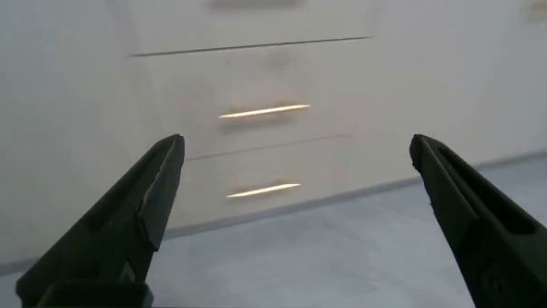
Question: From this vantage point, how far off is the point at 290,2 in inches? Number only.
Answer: 19.4

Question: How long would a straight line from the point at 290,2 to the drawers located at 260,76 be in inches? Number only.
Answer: 5.5

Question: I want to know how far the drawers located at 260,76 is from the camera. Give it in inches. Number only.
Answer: 22.4

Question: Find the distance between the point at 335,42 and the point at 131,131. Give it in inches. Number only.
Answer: 16.5

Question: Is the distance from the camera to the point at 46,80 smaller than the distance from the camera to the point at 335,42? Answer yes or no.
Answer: Yes

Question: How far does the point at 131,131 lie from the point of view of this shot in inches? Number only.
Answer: 22.1

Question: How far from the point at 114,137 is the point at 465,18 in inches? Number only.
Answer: 29.9

